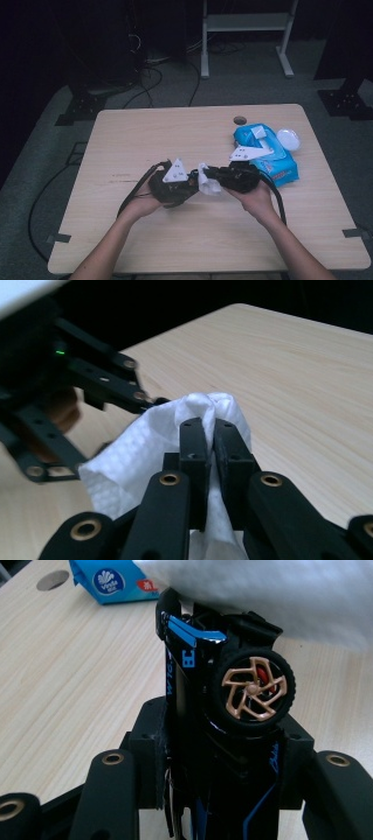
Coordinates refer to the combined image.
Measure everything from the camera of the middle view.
> What is the direct line distance between the white wipe at pixel (167, 438) and pixel (371, 435)? Use millimetres. Format: JSON
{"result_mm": 234}
> Okay, the white wipe at pixel (167, 438) versus pixel (328, 329): which one's closer to the camera? Format: JSON
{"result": "white wipe at pixel (167, 438)"}
> I'd like the distance from the camera to pixel (36, 407). Use millimetres. Format: JSON
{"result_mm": 136}
> distance from pixel (328, 329) to pixel (36, 407)? Use millimetres. Format: JSON
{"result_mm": 455}
> In the actual world, pixel (276, 405) is how far from pixel (226, 373)? Use millimetres. Format: JSON
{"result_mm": 100}
> Pixel (53, 335) to pixel (44, 327), how far? Use millimetres. Format: JSON
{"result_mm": 9}
> Report the depth value at pixel (53, 335). Use millimetres. Format: JSON
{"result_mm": 143}
